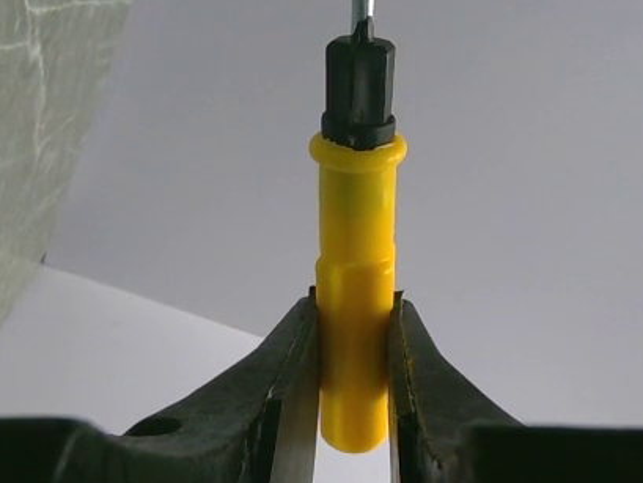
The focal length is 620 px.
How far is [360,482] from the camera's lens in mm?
763

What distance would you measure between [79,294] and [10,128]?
445 mm

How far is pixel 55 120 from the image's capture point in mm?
519

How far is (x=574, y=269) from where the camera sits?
774 millimetres

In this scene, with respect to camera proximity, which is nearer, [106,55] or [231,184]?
[106,55]

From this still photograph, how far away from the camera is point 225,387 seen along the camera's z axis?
9.2 cm

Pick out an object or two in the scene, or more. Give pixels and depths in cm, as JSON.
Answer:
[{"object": "yellow screwdriver", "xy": [357, 254], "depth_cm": 12.5}]

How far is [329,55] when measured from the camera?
113 millimetres

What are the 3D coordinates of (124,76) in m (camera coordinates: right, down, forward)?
(-0.213, -0.180, 0.692)

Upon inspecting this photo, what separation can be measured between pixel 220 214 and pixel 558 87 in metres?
0.426

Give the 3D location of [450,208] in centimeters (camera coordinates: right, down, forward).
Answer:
(15.8, -4.0, 74.7)

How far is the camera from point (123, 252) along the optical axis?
81.5 cm

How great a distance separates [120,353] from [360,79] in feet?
2.344

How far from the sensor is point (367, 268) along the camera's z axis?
126 millimetres

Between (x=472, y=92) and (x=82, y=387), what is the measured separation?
536mm

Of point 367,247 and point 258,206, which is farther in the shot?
point 258,206

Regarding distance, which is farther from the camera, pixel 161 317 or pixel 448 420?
pixel 161 317

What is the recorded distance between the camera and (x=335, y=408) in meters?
0.137
